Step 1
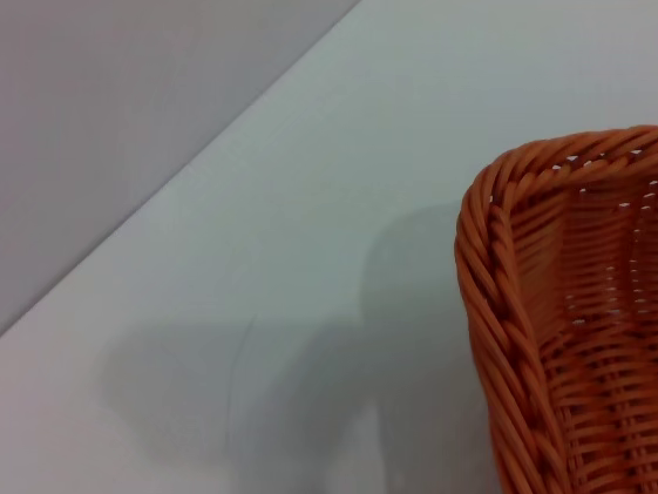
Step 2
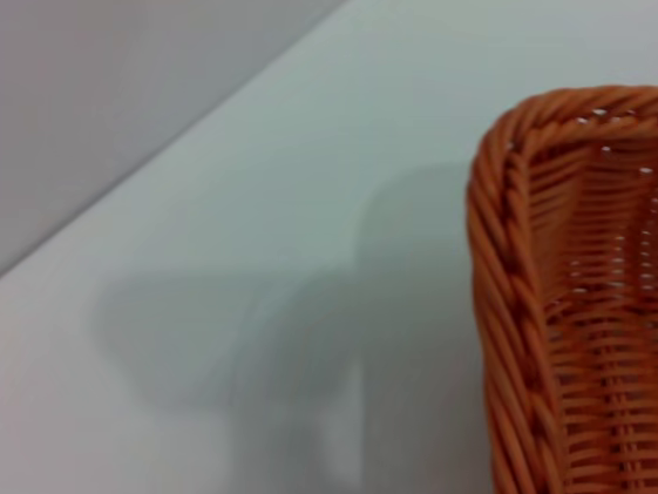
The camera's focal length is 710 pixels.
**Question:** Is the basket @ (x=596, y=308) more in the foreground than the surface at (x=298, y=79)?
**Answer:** yes

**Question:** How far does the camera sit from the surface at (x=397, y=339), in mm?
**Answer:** approximately 287 mm

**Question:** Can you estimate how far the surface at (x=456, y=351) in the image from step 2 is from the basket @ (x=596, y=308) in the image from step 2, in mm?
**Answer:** approximately 56 mm

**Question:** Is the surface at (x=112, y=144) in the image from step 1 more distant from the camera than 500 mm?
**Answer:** no

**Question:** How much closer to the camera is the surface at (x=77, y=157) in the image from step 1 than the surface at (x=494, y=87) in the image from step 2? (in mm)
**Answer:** 55 mm

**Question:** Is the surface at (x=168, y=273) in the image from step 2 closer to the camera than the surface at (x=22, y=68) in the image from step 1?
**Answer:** no

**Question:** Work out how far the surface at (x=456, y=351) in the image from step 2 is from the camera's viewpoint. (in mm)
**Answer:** approximately 285 mm

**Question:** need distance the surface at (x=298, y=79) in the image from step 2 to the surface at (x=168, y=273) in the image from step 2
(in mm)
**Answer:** approximately 113 mm

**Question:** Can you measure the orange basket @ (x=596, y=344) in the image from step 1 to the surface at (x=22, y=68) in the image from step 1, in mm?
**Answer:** approximately 234 mm

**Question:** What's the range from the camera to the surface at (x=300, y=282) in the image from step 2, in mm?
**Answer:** approximately 299 mm

